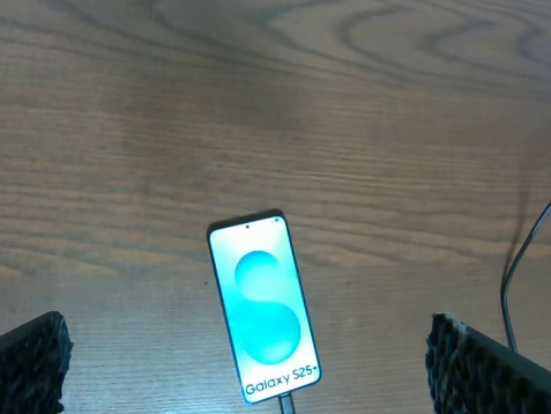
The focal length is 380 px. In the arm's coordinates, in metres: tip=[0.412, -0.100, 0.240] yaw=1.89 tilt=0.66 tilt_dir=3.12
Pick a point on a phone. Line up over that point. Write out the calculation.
Phone: pixel (251, 248)
Going straight down, the gripper lands at: (183, 287)
Gap right in the image ~ 0.058 m
Gap up in the image ~ 0.035 m
Image right, in the arm's axes = (cos(yaw), sin(yaw)) = (cos(1.89), sin(1.89)) = (-0.314, 0.949)
Image up, in the arm's axes = (-sin(yaw), cos(yaw)) = (-0.949, -0.314)
Move = gap right * image right + gap up * image up = 0.058 * (-0.314, 0.949) + 0.035 * (-0.949, -0.314) = (-0.051, 0.044) m
New position = tip + move = (0.412, -0.100) + (-0.051, 0.044) = (0.361, -0.056) m
Distance to move = sqrt((-0.051)**2 + 0.044**2) = 0.067 m
Lined up before moving (within 0.02 m)? 0.067 >= 0.02, so no
